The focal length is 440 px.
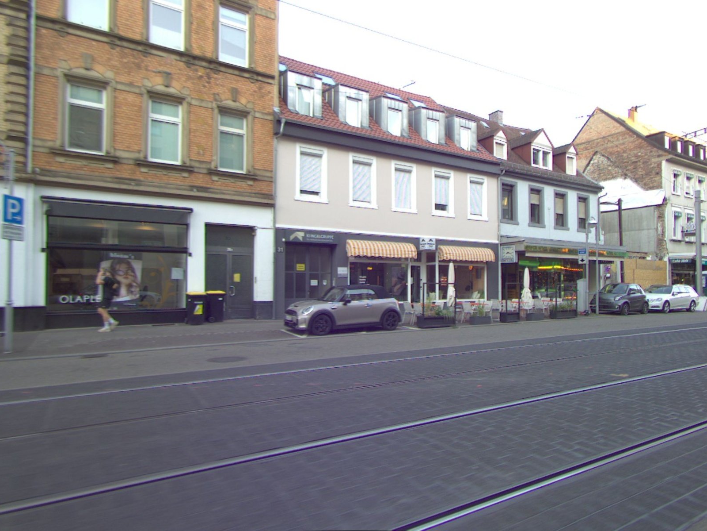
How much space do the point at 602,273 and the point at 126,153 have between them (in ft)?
107

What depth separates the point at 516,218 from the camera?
77.9 ft

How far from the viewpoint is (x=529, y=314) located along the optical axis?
17.7 metres

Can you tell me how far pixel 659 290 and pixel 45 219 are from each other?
2772 centimetres

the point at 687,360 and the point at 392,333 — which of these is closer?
the point at 687,360

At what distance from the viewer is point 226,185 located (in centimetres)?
1574

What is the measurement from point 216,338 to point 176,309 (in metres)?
4.31

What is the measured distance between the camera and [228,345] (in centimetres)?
1002

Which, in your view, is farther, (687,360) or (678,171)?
(678,171)

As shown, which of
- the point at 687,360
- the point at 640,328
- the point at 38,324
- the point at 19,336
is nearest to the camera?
the point at 687,360

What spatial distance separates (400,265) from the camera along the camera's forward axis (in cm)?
1983

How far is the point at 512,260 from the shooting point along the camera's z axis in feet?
78.6

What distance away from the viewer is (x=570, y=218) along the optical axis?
26.3 meters

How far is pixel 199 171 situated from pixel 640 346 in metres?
13.9

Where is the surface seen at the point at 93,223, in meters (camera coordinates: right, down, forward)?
(-8.64, -1.35, 14.56)

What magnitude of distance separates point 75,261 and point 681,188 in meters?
40.6

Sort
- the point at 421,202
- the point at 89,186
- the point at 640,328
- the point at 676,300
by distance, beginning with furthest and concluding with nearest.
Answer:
the point at 676,300 > the point at 421,202 > the point at 89,186 > the point at 640,328

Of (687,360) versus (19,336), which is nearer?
(687,360)

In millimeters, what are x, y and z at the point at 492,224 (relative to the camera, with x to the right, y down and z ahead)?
(7310, -2078, 22802)

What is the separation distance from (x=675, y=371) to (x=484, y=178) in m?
17.3

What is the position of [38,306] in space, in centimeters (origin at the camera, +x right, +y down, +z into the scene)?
(-917, 116, 1278)

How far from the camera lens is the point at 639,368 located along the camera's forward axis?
6820mm

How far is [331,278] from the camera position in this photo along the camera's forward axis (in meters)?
18.1
